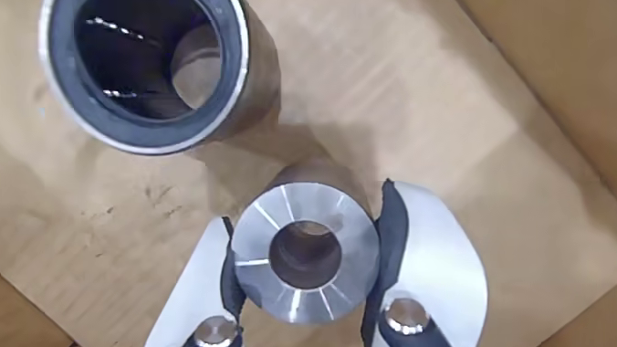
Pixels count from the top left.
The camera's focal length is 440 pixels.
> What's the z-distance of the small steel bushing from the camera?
105 mm
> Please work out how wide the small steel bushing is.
36 mm
